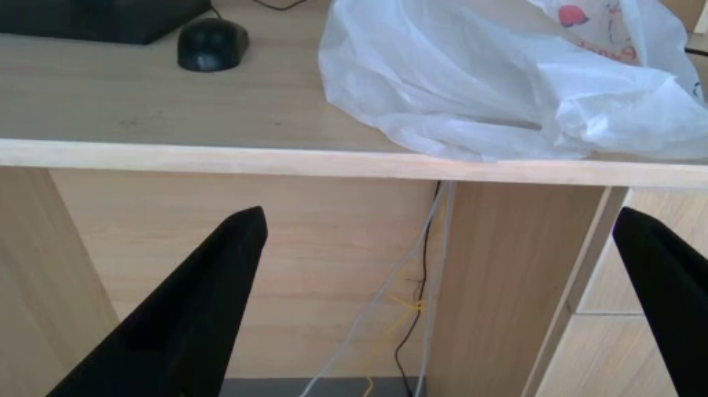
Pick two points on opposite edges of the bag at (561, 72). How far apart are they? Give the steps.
Real span: about 28.2 cm
Edge pixels: (321, 72), (696, 72)
Apparent span = 696 - 321 = 375 px
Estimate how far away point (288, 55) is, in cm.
43.2
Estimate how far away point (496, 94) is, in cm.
26.4
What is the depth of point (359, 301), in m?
1.03
